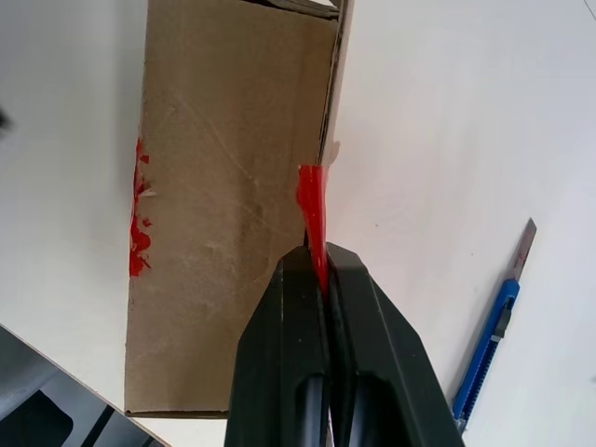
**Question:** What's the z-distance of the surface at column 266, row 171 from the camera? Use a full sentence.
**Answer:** The surface at column 266, row 171 appears at a camera distance of 11.0cm.

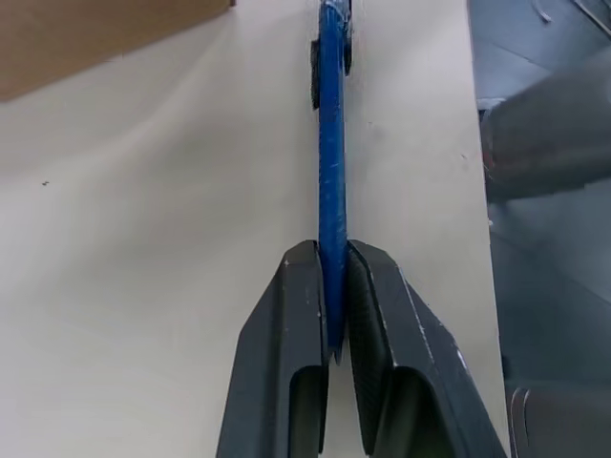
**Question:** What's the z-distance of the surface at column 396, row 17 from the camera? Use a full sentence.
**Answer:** The surface at column 396, row 17 appears at a camera distance of 13.3cm.

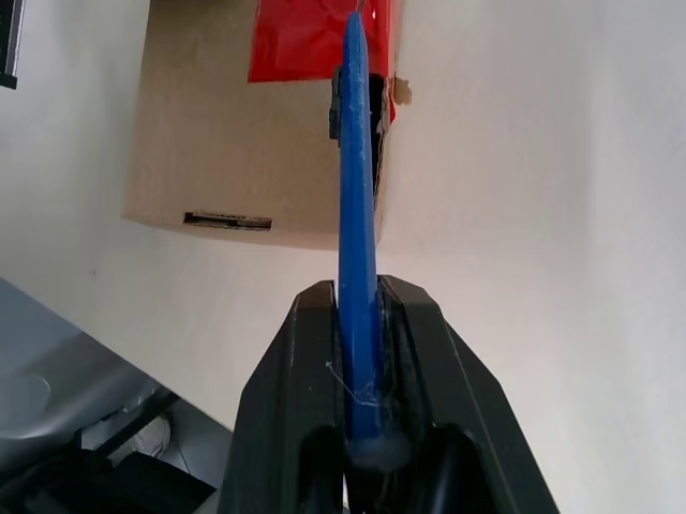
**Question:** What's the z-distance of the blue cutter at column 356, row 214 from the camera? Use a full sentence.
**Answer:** The blue cutter at column 356, row 214 appears at a camera distance of 8.1cm.

